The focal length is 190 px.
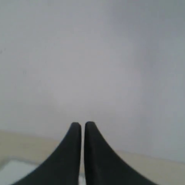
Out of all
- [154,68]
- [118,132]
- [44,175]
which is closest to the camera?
[44,175]

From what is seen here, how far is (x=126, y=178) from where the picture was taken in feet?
0.21

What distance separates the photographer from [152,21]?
56.3 centimetres

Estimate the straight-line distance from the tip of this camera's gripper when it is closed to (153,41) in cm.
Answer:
53.2

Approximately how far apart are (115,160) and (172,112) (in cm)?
63.1

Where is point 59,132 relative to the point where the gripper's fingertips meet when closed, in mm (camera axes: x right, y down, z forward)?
(-136, 145, 711)

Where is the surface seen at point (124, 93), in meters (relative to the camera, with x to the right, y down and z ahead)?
(0.113, 0.003, 0.674)

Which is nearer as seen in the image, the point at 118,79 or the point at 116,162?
the point at 116,162

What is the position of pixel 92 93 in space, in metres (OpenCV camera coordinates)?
(-0.001, 0.004, 0.712)

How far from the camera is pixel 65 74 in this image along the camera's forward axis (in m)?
0.71

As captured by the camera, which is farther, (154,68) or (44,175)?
(154,68)

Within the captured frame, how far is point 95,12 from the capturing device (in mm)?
598

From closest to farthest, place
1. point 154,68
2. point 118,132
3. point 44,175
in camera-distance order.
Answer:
point 44,175 → point 154,68 → point 118,132

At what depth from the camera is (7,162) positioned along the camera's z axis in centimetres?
70.6

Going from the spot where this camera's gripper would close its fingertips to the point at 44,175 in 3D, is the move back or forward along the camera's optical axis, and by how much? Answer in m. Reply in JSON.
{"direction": "back", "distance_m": 0.057}

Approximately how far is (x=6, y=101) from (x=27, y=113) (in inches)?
4.32

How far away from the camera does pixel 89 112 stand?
74.8 cm

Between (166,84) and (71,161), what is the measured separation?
1.973ft

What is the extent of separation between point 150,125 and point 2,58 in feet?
2.07

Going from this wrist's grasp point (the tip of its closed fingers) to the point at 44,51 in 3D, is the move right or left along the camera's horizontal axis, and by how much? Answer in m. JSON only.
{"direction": "left", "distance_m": 0.172}

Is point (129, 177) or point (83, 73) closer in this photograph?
point (129, 177)

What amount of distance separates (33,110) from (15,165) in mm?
230

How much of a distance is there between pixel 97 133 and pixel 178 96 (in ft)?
1.94

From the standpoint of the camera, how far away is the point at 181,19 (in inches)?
21.40

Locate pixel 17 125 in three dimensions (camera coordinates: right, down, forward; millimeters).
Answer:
(-348, 152, 883)

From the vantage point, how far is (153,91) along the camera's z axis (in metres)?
0.64

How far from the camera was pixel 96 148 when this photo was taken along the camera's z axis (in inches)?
3.39
